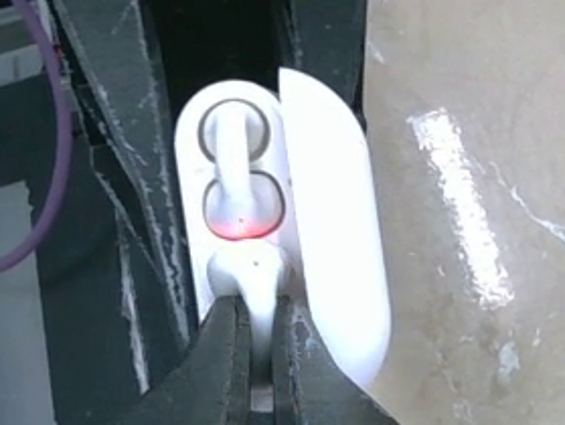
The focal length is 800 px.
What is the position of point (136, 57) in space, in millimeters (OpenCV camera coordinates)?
(-29, -31, 159)

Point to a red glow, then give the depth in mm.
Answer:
(241, 229), 156 mm

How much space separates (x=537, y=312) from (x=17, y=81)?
316mm

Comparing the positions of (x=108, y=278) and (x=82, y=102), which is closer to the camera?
(x=82, y=102)

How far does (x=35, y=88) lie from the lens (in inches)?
18.14

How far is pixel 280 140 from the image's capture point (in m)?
0.157

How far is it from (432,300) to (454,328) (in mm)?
18

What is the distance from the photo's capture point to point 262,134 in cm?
15.9

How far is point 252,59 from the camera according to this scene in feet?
0.665

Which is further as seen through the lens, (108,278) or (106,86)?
(108,278)

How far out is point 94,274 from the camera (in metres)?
0.416

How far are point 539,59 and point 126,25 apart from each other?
0.331 m

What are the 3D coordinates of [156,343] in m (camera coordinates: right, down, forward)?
(-0.063, 0.065, 0.398)

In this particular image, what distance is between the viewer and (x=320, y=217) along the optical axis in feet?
0.465

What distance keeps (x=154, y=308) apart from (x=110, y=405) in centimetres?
5.2

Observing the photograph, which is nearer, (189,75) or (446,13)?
(189,75)

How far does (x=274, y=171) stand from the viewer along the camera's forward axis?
157 millimetres

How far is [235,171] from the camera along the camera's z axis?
0.509ft
